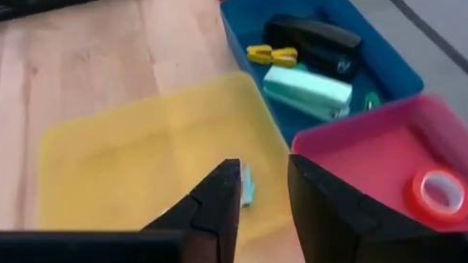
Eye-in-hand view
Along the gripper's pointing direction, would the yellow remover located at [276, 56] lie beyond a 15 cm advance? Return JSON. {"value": true}
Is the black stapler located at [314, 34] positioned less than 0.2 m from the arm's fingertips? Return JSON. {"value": false}
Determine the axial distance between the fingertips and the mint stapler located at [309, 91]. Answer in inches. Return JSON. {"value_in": 10.9}
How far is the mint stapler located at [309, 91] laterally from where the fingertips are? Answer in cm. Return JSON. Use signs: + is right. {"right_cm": 8.4}
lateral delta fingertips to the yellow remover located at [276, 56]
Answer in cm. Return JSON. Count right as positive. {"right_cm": 5.4}
